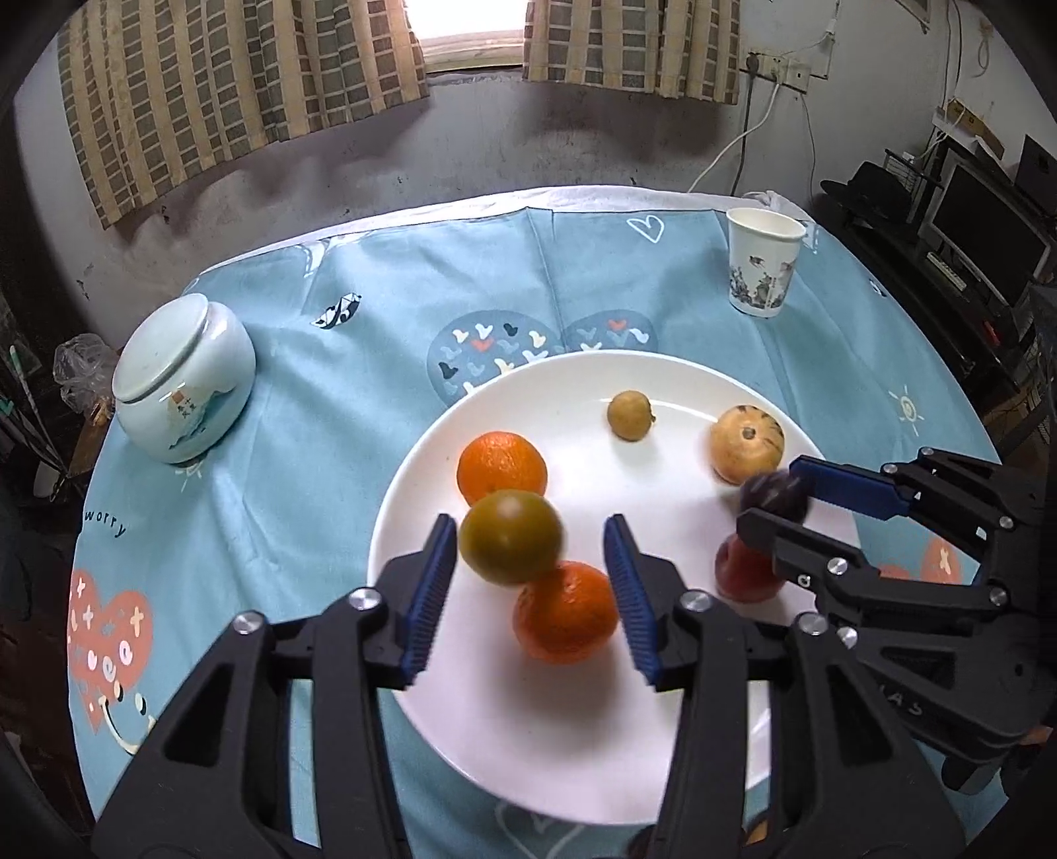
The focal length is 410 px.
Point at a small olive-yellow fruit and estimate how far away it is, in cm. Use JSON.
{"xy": [629, 413], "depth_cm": 22.6}
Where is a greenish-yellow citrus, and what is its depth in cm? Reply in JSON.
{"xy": [509, 537], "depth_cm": 12.9}
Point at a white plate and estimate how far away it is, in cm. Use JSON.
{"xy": [666, 384], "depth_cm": 24.1}
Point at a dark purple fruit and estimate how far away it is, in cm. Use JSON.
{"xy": [772, 493], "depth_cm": 12.6}
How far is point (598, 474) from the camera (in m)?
0.226
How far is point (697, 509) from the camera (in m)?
0.210
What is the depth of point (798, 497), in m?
0.126
